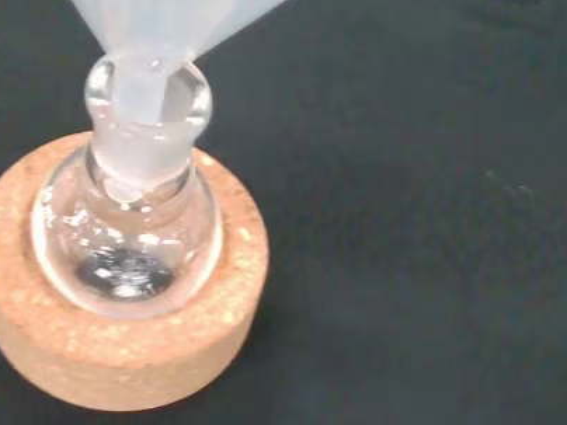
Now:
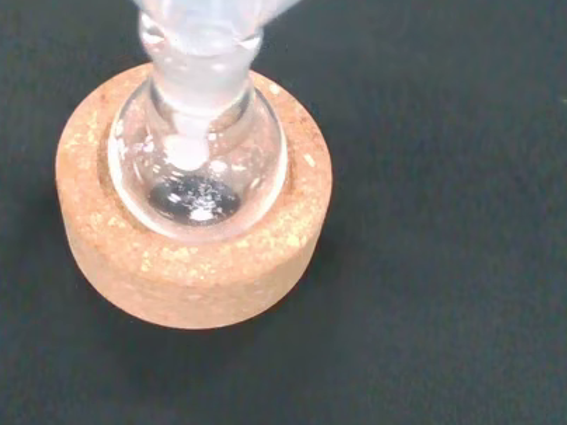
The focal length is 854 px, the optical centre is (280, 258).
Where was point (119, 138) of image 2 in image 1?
[48, 206]
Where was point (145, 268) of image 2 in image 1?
[71, 348]
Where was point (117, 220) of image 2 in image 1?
[41, 298]
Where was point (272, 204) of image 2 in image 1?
[207, 279]
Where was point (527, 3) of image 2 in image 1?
[450, 80]
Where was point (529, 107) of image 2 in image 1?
[457, 181]
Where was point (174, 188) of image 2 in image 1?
[103, 263]
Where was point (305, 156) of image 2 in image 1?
[240, 230]
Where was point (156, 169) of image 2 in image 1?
[84, 242]
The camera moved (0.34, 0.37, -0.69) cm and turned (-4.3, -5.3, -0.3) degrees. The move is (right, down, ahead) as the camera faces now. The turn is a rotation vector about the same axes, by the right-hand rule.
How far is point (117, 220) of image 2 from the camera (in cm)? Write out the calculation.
In image 1: (41, 298)
Lens distortion: small
With the camera's turn undone = (41, 298) rotated by (4.3, 5.3, 0.3) degrees = (124, 233)
Shift in y = 233 - 220 = 13 px
Pixels from centre = 233 - 258 = -25 px
Depth = (focal length * move down - pixels from centre * move ahead) / shift = (854 * 0.37 - (-25) * (-0.69)) / 13 = (315.98 - 17.25) / 13 = 298.73 / 13 = 23.0 cm
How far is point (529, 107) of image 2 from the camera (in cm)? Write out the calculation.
In image 1: (457, 181)
Lens distortion: small
With the camera's turn undone = (457, 181) rotated by (4.3, 5.3, 0.3) degrees = (544, 114)
Shift in x = 544 - 529 = 15 px
Pixels from centre = 544 - 280 = 264 px
Depth = (focal length * move right - pixels from centre * move ahead) / shift = (854 * 0.34 - 264 * (-0.69)) / 15 = (290.36 - (-182.16)) / 15 = 472.52 / 15 = 31.5 cm
